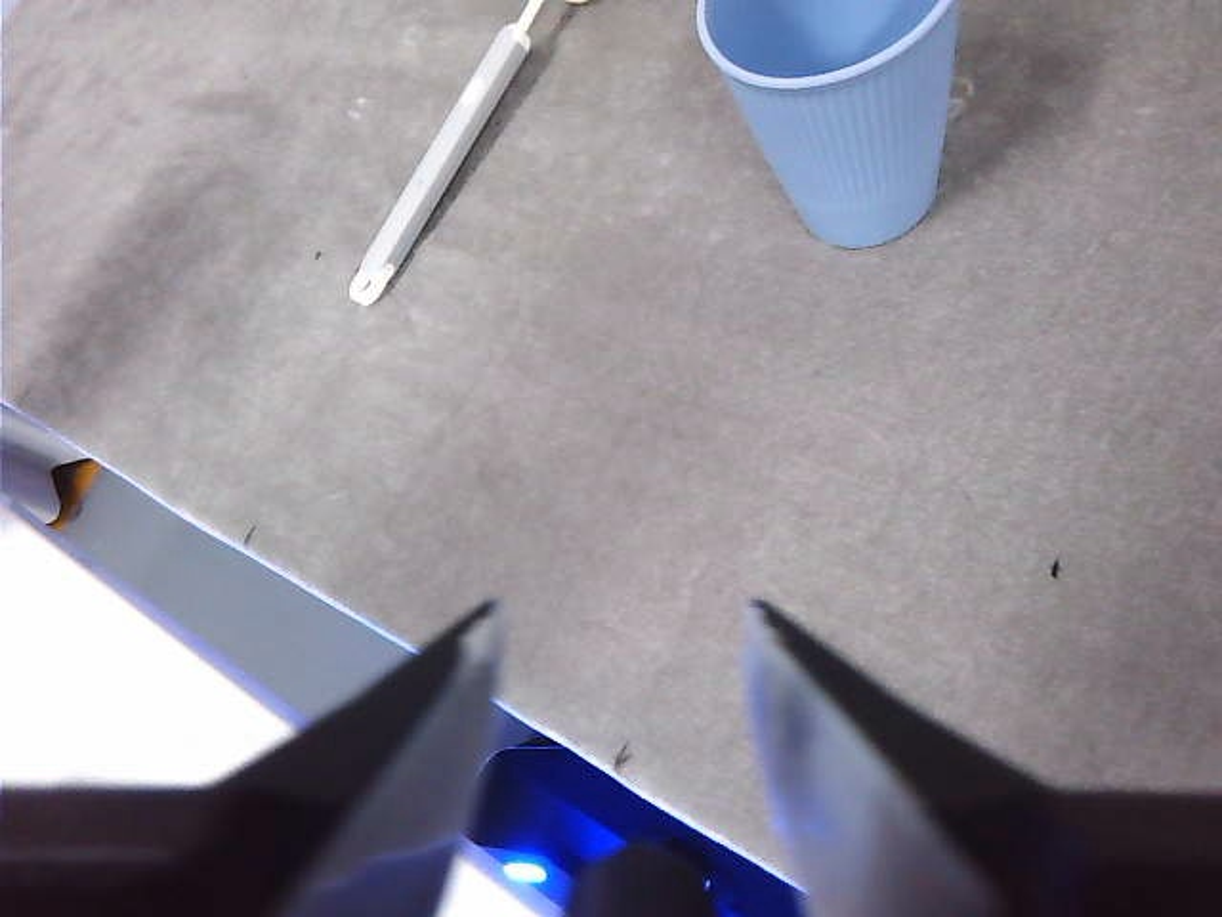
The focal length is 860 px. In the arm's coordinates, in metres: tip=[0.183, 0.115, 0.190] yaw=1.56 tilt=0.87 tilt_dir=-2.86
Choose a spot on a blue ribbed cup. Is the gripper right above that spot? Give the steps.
Blue ribbed cup: pixel (837, 81)
Going straight down, the gripper lands at: (800, 762)
Error right in the image ≈ 0.042 m
Error up in the image ≈ 0.177 m
Image right, in the arm's axes = (cos(yaw), sin(yaw)) = (cos(1.56), sin(1.56)) = (0.011, 1.000)
Image up, in the arm's axes = (-sin(yaw), cos(yaw)) = (-1.000, 0.011)
Move = error right · image right + error up · image up = 0.042 · (0.011, 1.000) + 0.177 · (-1.000, 0.011) = (-0.177, 0.044) m
Goal = tip + move = (0.183, 0.115) + (-0.177, 0.044) = (0.006, 0.159) m
Length of the move = √((-0.177)² + 0.044²) = 0.182 m
Lined up (within 0.02 m)? 0.182 ≥ 0.02, so no
